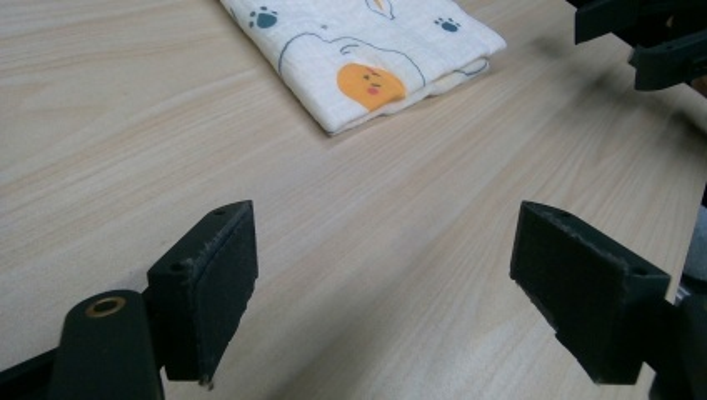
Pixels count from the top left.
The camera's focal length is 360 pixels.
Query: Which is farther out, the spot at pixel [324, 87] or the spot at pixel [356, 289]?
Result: the spot at pixel [324, 87]
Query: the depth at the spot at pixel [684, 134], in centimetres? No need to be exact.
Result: 28 centimeters
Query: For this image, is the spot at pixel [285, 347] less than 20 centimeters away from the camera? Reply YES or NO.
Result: YES
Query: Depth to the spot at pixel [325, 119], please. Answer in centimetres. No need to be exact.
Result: 17 centimeters
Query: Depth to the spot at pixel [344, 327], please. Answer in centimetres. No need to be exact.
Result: 13 centimeters
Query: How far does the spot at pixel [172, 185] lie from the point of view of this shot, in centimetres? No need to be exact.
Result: 14 centimeters
